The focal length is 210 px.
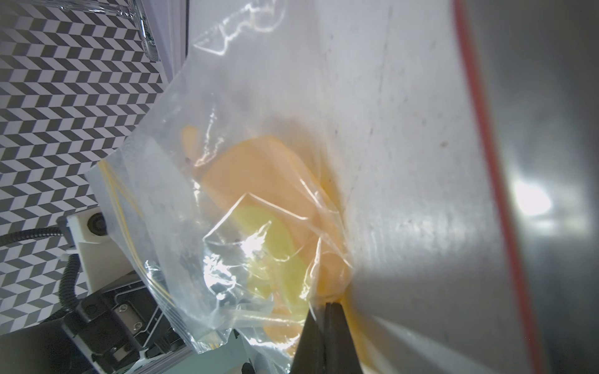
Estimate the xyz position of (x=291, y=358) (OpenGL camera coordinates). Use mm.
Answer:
(-9, -79, -107)

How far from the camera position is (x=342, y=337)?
0.227 ft

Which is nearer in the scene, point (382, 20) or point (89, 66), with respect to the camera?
point (382, 20)

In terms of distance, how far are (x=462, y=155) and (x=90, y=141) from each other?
770mm

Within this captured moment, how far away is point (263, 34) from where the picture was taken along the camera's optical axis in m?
0.069

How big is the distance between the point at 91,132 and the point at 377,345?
0.757 meters

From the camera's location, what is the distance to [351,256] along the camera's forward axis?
3.39 inches

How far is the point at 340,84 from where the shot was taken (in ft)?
0.189

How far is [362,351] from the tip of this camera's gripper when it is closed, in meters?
0.028

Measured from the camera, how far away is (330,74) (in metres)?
0.059

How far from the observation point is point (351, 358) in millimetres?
61

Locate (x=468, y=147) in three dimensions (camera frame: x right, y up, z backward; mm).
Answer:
(31, 8, -41)

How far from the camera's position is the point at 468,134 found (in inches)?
1.59

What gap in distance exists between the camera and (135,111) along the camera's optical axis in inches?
22.88

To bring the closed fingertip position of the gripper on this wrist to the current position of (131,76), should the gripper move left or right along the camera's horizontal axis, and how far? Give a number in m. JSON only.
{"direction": "left", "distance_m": 0.489}

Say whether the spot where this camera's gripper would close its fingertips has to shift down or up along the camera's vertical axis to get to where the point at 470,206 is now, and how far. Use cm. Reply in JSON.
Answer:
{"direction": "up", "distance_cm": 4.8}

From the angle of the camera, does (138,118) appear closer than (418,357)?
No

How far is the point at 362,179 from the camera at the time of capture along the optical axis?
65mm

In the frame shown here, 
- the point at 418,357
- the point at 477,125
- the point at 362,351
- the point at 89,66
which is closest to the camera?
the point at 477,125

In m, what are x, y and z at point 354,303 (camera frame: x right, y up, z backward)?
(0.021, -0.047, -0.095)

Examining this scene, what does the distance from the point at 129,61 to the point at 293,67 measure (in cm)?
75.3

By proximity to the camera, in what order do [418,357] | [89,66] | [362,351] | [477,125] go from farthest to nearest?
[89,66]
[362,351]
[418,357]
[477,125]

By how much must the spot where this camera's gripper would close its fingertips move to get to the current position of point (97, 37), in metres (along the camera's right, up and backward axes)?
(-0.537, 0.414, -0.434)

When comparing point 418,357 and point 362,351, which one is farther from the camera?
point 362,351

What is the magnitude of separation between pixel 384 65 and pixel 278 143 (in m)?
0.043

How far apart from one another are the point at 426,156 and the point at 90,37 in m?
0.821

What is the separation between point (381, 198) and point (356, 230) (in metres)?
0.021
